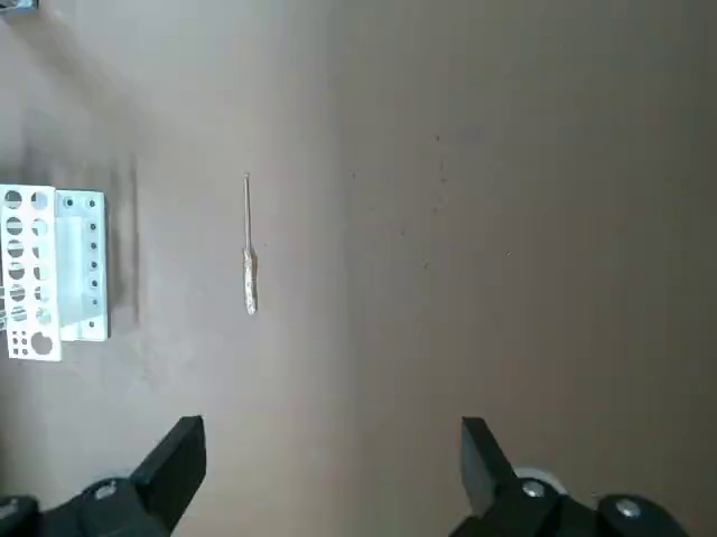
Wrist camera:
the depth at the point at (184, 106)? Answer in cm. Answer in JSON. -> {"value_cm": 59.3}
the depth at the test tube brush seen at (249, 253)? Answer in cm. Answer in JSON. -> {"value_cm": 60.7}
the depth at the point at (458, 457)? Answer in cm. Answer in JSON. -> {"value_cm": 61.5}
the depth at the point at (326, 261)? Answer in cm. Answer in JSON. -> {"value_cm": 60.0}
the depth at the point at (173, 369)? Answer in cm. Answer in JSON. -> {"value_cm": 63.9}
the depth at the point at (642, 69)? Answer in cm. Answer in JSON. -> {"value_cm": 53.6}
